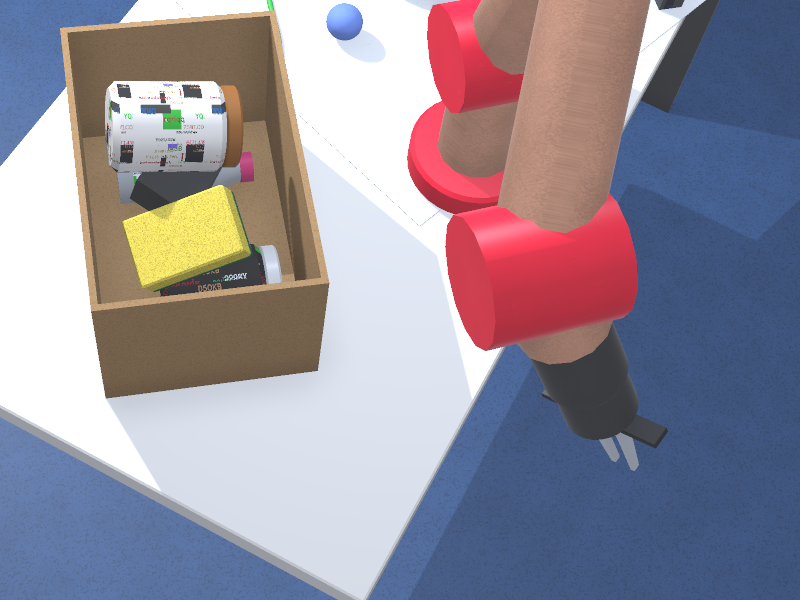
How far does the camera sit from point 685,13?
5.363 ft

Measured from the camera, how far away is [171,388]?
4.385 ft

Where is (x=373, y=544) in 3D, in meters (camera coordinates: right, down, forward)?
(-0.024, 0.220, 1.288)

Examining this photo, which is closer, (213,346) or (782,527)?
(213,346)

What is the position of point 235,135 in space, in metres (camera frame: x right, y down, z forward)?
(-0.148, -0.148, 1.288)

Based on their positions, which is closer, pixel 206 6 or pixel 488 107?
pixel 488 107

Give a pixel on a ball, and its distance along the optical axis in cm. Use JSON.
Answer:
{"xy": [344, 21], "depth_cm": 152.9}

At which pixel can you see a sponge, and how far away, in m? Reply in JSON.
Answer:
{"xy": [187, 238], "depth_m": 1.268}

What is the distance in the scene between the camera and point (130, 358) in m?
1.268

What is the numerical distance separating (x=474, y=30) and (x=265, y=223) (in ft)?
1.002

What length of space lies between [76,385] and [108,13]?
1164mm

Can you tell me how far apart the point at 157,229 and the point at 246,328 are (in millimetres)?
120

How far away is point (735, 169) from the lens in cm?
232.7

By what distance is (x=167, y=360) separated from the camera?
128.5 centimetres

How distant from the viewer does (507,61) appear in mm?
1266

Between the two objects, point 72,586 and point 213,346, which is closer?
point 213,346

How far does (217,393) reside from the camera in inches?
52.87

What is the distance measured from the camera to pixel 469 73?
1277 millimetres

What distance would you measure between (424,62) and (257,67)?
0.222 metres
